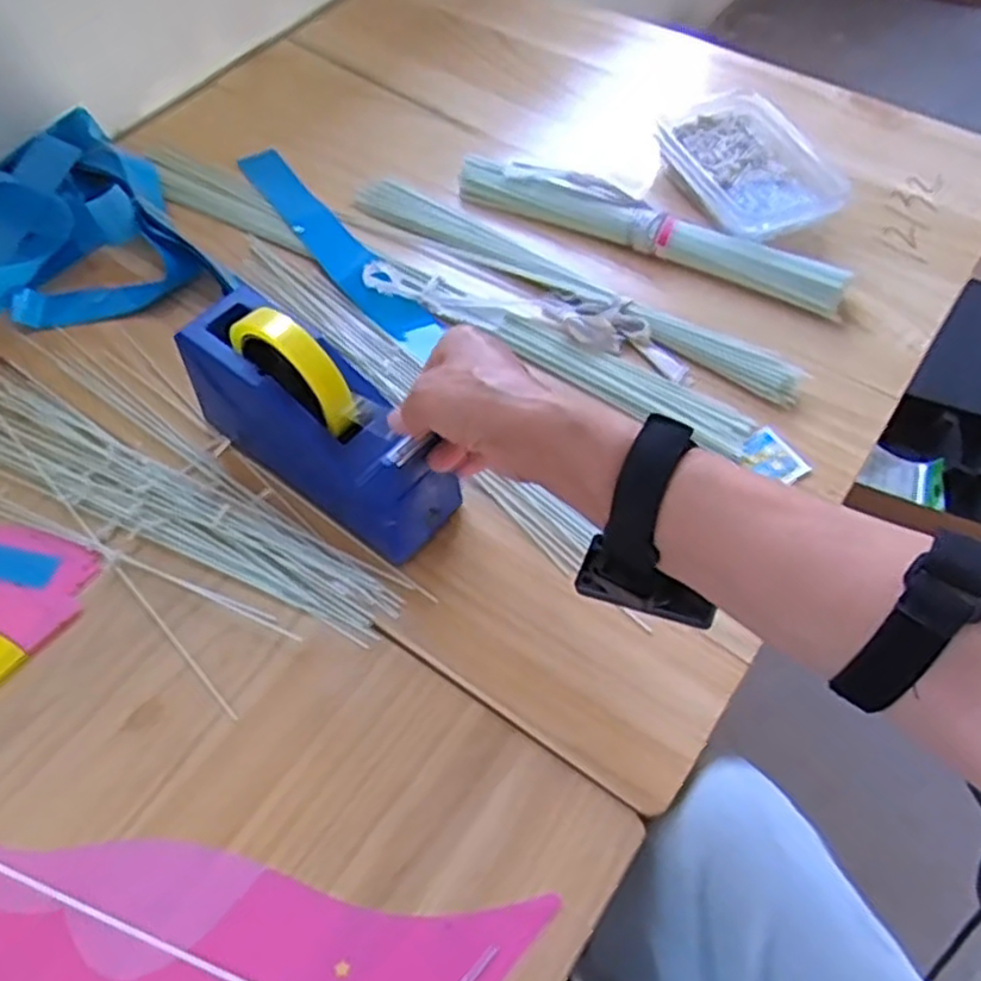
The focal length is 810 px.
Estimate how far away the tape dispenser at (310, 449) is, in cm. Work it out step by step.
Opposite edges: (196, 318), (436, 534)
True size ~ 21.6 cm
Size in the image = sqrt((436 - 196)**2 + (534 - 318)**2) = 323 px
Distance from the camera = focal length * true size / size in the image = 810 * 21.6 / 323 = 54.2 cm
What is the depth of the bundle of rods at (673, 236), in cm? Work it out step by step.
Opposite edges: (463, 165), (845, 291)
True size ~ 36.1 cm
Size in the image = sqrt((845 - 463)**2 + (291 - 165)**2) = 402 px
Distance from the camera = focal length * true size / size in the image = 810 * 36.1 / 402 = 72.7 cm
